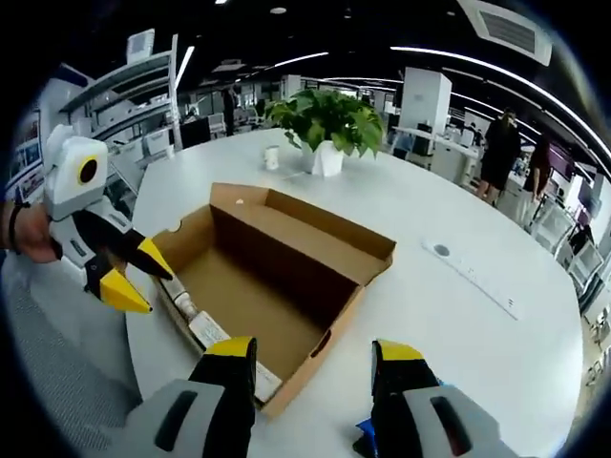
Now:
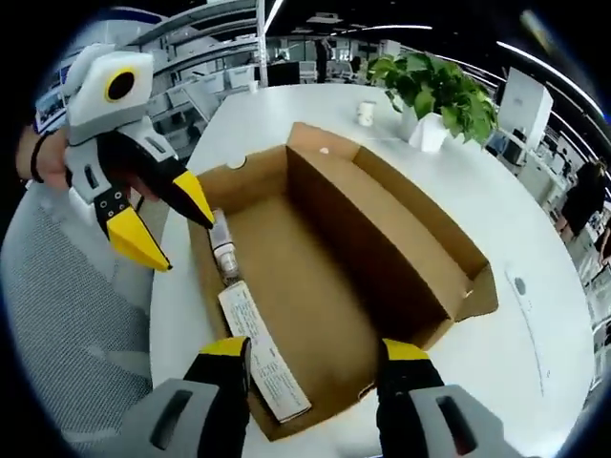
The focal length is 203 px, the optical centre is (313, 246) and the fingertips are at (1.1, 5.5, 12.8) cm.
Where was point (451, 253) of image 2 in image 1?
[362, 248]
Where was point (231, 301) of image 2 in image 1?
[199, 326]
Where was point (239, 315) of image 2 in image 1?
[207, 333]
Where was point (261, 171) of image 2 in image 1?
[194, 229]
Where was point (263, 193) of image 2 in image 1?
[200, 247]
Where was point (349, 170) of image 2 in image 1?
[264, 212]
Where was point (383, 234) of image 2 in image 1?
[303, 253]
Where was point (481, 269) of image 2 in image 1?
[391, 250]
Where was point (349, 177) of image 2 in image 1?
[266, 218]
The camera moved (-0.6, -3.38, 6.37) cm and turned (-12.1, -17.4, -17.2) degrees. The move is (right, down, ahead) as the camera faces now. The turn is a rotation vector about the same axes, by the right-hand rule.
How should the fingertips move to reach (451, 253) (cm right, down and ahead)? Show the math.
Same point in image 1: (362, 248)
Lens distortion: noticeable, but triangulation still works here
With the camera's turn undone = (362, 248) rotated by (12.1, 17.4, 17.2) degrees = (439, 229)
Parallax in y = 229 - 253 = -24 px
Pixels from centre = 229 - 246 = -17 px
Depth = (focal length * move down - pixels from centre * move ahead) / parallax = (203 * (-3.38) - (-17) * 6.37) / (-24) = (-686.14 - (-108.29)) / (-24) = -577.85 / (-24) = 24.1 cm
Right of the camera ≈ 19.6 cm
Down from the camera ≈ 1.0 cm
Offset = (right, down, depth) - fingertips = (19.6, 1.0, 24.1) - (1.1, 5.5, 12.8) = (18.5, -4.5, 11.3) cm
Between the fingers? no
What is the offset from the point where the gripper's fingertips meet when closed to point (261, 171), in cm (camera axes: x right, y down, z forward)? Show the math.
Same point in image 1: (194, 229)
Lens distortion: too large to triangulate
Depth ≈ 27.3 cm
Right of the camera ≈ -7.7 cm
Down from the camera ≈ -10.9 cm
Offset = (right, down, depth) - fingertips = (-7.7, -10.9, 27.3) - (1.1, 5.5, 12.8) = (-8.8, -16.4, 14.5) cm
Between the fingers? no
